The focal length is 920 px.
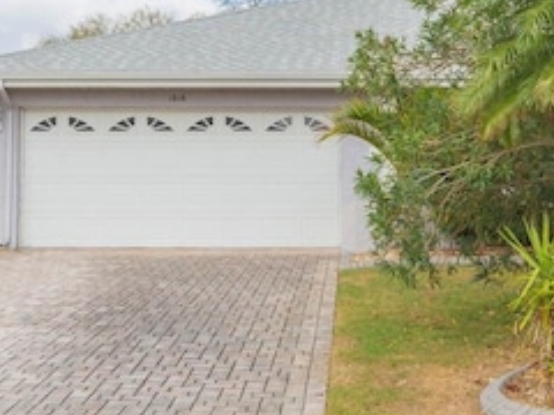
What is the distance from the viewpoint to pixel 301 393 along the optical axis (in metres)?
6.76

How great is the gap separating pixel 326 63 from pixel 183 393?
886 cm

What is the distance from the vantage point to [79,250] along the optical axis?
1537 cm

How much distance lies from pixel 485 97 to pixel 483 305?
12.4 ft

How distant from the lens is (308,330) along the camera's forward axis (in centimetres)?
893

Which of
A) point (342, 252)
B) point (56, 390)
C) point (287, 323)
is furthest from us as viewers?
point (342, 252)

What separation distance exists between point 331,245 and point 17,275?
497cm

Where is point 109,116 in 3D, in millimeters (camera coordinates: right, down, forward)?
(-2726, -1520, 15423)

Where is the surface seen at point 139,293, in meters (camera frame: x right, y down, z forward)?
(-1.59, 1.01, 11.12)

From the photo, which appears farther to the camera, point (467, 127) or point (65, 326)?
point (65, 326)

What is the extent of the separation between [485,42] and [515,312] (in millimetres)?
3139

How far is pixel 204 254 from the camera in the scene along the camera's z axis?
14613mm

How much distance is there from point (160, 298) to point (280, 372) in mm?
3669

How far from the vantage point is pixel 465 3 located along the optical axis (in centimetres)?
741

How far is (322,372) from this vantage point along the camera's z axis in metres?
7.33

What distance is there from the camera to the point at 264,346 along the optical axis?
830 centimetres

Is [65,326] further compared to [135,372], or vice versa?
[65,326]

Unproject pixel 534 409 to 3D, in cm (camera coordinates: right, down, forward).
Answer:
(165, 129, 582)

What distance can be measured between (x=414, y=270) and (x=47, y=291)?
5.18m

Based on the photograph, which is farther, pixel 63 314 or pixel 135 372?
pixel 63 314

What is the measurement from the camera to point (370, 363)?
7.52 metres

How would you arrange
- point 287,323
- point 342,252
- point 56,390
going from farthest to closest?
1. point 342,252
2. point 287,323
3. point 56,390

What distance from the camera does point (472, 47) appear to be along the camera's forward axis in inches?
318
